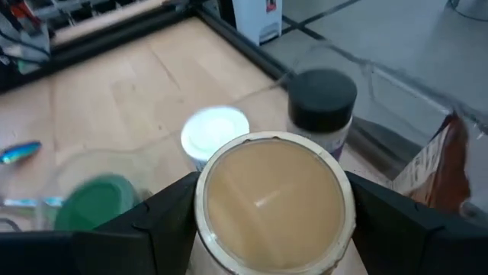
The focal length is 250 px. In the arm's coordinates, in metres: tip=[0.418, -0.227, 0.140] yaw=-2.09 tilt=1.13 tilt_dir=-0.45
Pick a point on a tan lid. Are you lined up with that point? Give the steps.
Tan lid: at (272, 196)
Where the gripper would land if lowered straight down: (269, 180)
Offset right in the image ≈ 0.001 m
Offset up in the image ≈ -0.014 m
Image right, in the arm's axes = (cos(yaw), sin(yaw)) = (cos(-2.09), sin(-2.09)) = (-0.496, -0.868)
Image up, in the arm's axes = (-sin(yaw), cos(yaw)) = (0.868, -0.496)
Move = offset right × image right + offset up × image up = 0.001 × (-0.496, -0.868) + (-0.014) × (0.868, -0.496) = (-0.013, 0.006) m
Target = tip + move = (0.418, -0.227) + (-0.013, 0.006) = (0.405, -0.221) m
Distance to move = √((-0.013)² + 0.006²) = 0.014 m
Lined up (within 0.02 m)? 0.014 < 0.02, so yes
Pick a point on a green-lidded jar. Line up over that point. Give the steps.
Green-lidded jar: at (96, 202)
Where the gripper would land if lowered straight down: (269, 180)
Offset right in the image ≈ -0.097 m
Offset up in the image ≈ 0.007 m, after correcting for the viewing angle (in raw pixels, the point is below the landing spot)
Image right, in the arm's axes = (cos(yaw), sin(yaw)) = (cos(-2.09), sin(-2.09)) = (-0.496, -0.868)
Image up, in the arm's axes = (-sin(yaw), cos(yaw)) = (0.868, -0.496)
Move = offset right × image right + offset up × image up = -0.097 × (-0.496, -0.868) + 0.007 × (0.868, -0.496) = (0.054, 0.081) m
Target = tip + move = (0.418, -0.227) + (0.054, 0.081) = (0.472, -0.146) m
Distance to move = √(0.054² + 0.081²) = 0.097 m
Lined up already (within 0.02 m)? 0.097 ≥ 0.02, so no
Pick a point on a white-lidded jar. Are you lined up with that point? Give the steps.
White-lidded jar: at (215, 127)
Where the gripper would land if lowered straight down: (269, 180)
Offset right in the image ≈ -0.032 m
Offset up in the image ≈ 0.053 m
Image right, in the arm's axes = (cos(yaw), sin(yaw)) = (cos(-2.09), sin(-2.09)) = (-0.496, -0.868)
Image up, in the arm's axes = (-sin(yaw), cos(yaw)) = (0.868, -0.496)
Move = offset right × image right + offset up × image up = -0.032 × (-0.496, -0.868) + 0.053 × (0.868, -0.496) = (0.062, 0.001) m
Target = tip + move = (0.418, -0.227) + (0.062, 0.001) = (0.480, -0.226) m
Distance to move = √(0.062² + 0.001²) = 0.062 m
Lined up (within 0.02 m)? 0.062 ≥ 0.02, so no
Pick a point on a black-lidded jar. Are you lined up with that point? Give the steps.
Black-lidded jar: at (322, 97)
Where the gripper would land if lowered straight down: (269, 180)
Offset right in the image ≈ 0.037 m
Offset up in the image ≈ 0.064 m
Image right, in the arm's axes = (cos(yaw), sin(yaw)) = (cos(-2.09), sin(-2.09)) = (-0.496, -0.868)
Image up, in the arm's axes = (-sin(yaw), cos(yaw)) = (0.868, -0.496)
Move = offset right × image right + offset up × image up = 0.037 × (-0.496, -0.868) + 0.064 × (0.868, -0.496) = (0.037, -0.064) m
Target = tip + move = (0.418, -0.227) + (0.037, -0.064) = (0.455, -0.291) m
Distance to move = √(0.037² + (-0.064)²) = 0.074 m
Lined up (within 0.02 m)? 0.074 ≥ 0.02, so no
